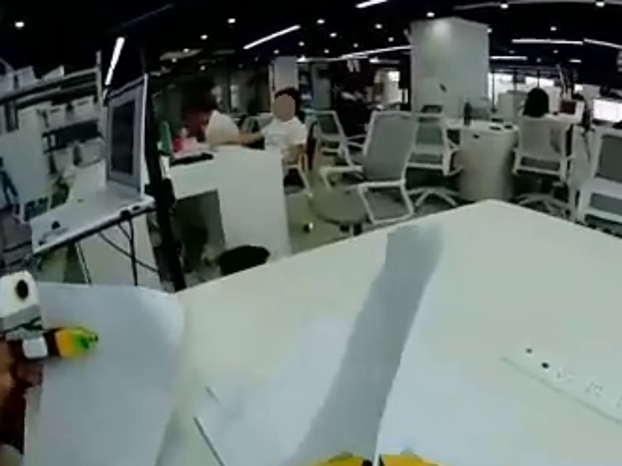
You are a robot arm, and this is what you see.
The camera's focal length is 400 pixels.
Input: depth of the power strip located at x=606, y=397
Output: about 0.321 m
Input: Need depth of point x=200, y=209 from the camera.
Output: about 2.220 m
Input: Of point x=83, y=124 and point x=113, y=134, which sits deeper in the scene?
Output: point x=83, y=124
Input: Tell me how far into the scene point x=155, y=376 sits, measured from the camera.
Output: about 0.366 m
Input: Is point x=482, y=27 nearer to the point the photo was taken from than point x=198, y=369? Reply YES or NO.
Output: NO
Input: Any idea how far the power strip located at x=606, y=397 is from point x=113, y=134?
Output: about 1.071 m
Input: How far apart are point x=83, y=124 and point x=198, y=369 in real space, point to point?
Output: about 4.883 m
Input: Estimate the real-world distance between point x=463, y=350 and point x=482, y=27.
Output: about 6.549 m
